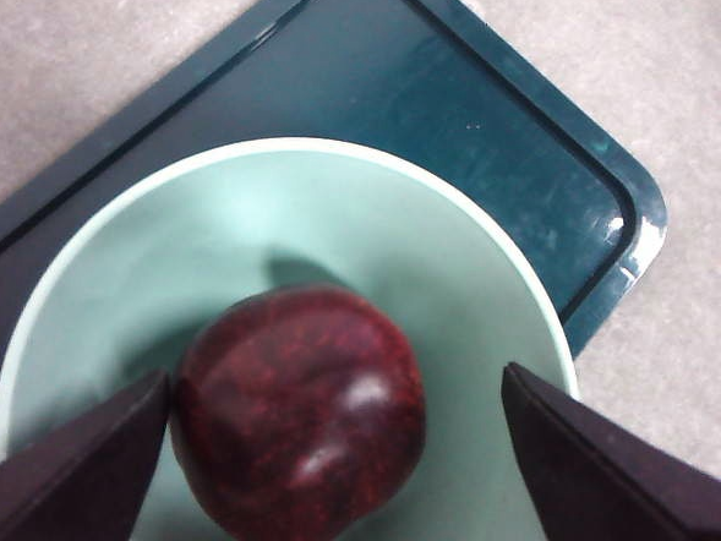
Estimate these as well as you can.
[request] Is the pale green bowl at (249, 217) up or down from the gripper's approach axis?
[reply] Up.
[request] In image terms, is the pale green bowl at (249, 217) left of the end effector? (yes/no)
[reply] Yes.
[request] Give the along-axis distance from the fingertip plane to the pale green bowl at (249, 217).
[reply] 0.04 m.
